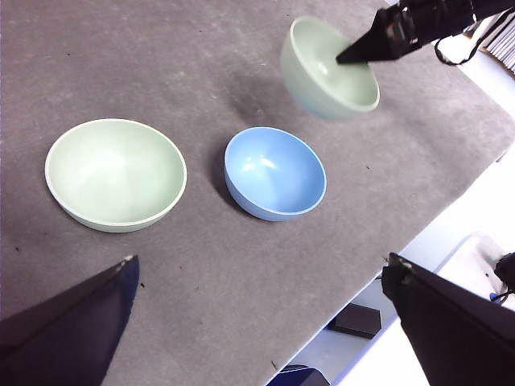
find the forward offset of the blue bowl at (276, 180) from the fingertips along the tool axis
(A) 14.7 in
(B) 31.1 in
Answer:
A
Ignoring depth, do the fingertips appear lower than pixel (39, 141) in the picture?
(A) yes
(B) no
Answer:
A
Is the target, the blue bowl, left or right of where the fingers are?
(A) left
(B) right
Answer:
B
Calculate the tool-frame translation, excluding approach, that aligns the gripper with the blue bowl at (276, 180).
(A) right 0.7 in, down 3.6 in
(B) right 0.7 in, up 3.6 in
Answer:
A
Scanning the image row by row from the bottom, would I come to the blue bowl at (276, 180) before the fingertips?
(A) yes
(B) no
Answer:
B
